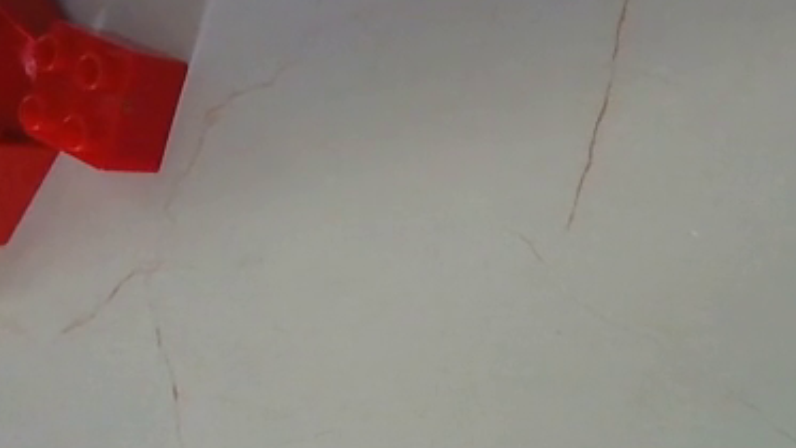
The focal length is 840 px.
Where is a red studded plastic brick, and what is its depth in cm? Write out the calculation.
Position in the image: (99, 105)
Edge pixels: (79, 159), (116, 39)
Span in pixels = sqrt((116 - 79)^2 + (159 - 39)^2) = 126 px
Actual span ≈ 3.2 cm
Depth = focal length * actual span / span in pixels = 840 * 3.2 / 126 = 21.3 cm
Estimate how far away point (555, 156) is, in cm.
18.4
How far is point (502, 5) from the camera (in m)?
0.188
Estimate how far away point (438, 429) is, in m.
0.197
